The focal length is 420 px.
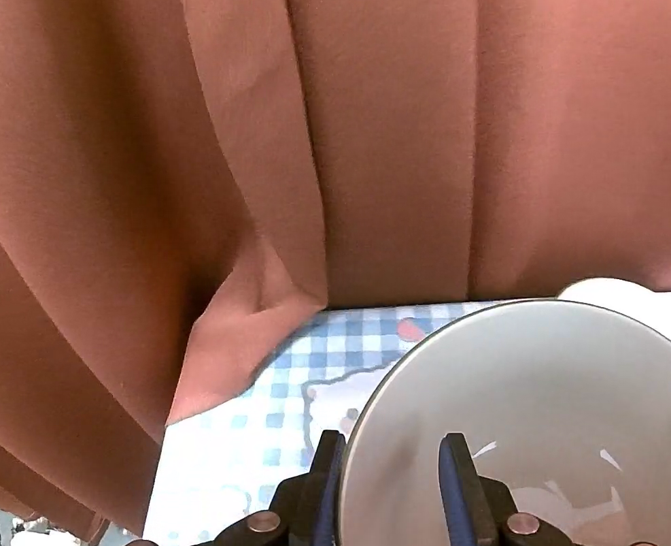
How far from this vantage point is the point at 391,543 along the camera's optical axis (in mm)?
95

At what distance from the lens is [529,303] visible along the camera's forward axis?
121mm

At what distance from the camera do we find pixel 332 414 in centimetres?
29.3

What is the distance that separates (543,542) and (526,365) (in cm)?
7.6

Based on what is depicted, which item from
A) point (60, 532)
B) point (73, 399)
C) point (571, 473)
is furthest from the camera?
point (60, 532)

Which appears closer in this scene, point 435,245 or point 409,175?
point 409,175

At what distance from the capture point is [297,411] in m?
0.30

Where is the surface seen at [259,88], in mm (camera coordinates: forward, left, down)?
(200, 41, -95)

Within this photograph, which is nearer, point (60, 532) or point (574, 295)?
point (574, 295)

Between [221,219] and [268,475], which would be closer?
[268,475]

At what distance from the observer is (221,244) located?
1.241 feet

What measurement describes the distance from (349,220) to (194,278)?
192 millimetres

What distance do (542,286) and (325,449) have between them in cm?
32.0

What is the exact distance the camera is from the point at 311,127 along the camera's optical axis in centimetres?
23.1

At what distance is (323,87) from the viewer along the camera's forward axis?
21.4cm

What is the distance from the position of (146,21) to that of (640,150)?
1.194 feet

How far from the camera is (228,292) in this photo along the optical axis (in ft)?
1.18

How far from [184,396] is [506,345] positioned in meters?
0.27

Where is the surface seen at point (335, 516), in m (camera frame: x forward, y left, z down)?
(0.084, 0.001, 0.055)

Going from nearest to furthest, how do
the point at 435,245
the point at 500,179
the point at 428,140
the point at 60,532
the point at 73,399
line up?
the point at 428,140 < the point at 500,179 < the point at 435,245 < the point at 73,399 < the point at 60,532

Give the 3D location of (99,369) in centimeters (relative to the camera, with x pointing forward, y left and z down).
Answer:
(33.2, 21.8, 7.8)

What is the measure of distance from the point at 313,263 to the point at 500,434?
181 millimetres

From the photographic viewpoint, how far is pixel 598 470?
0.11m
